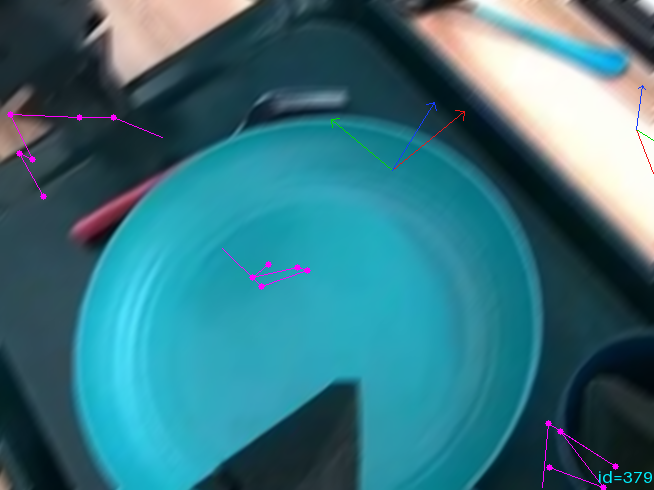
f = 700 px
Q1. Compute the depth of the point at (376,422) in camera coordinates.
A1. 0.38 m, roughly.

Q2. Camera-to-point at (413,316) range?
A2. 0.40 m from the camera.

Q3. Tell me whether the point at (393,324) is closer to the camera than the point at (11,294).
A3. yes

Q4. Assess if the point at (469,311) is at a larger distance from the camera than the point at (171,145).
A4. no

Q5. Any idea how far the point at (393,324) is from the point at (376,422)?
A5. My estimate is 0.06 m.

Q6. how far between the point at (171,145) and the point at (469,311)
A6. That's roughly 0.24 m.

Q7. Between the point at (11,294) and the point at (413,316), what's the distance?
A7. Roughly 0.26 m in a straight line.

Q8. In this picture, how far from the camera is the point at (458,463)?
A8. 0.35 m from the camera.

